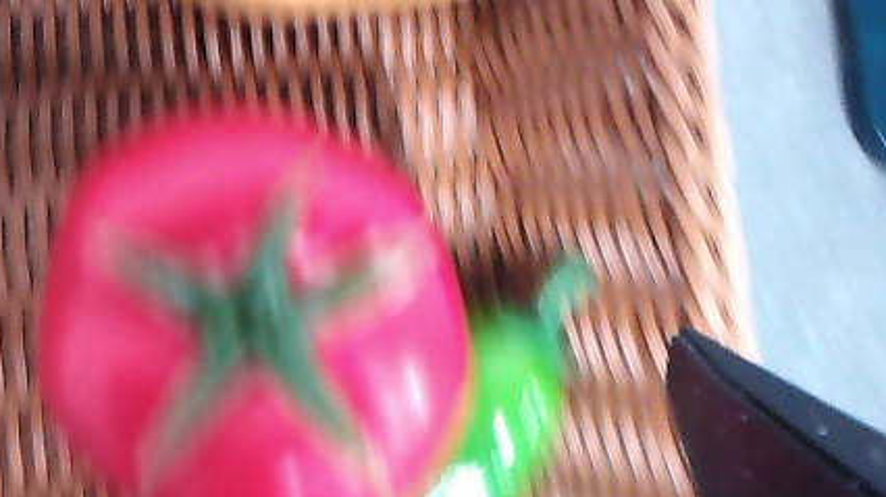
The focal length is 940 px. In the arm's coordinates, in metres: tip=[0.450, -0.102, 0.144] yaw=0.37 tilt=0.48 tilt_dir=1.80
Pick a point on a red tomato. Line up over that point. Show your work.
Red tomato: at (254, 331)
Spot straight below the gripper: (313, 336)
Gap right in the picture ≈ -0.010 m
Gap up in the picture ≈ 0.001 m
Picture right, in the arm's axes = (cos(yaw), sin(yaw)) = (cos(0.37), sin(0.37)) = (0.932, 0.362)
Picture up, in the arm's axes = (-sin(yaw), cos(yaw)) = (-0.362, 0.932)
Move = gap right * picture right + gap up * picture up = -0.010 * (0.932, 0.362) + 0.001 * (-0.362, 0.932) = (-0.010, -0.003) m
Goal = tip + move = (0.450, -0.102) + (-0.010, -0.003) = (0.440, -0.105) m
Length of the move = sqrt((-0.010)^2 + (-0.003)^2) = 0.010 m
Lined up already (within 0.02 m)? 0.010 < 0.02, so yes
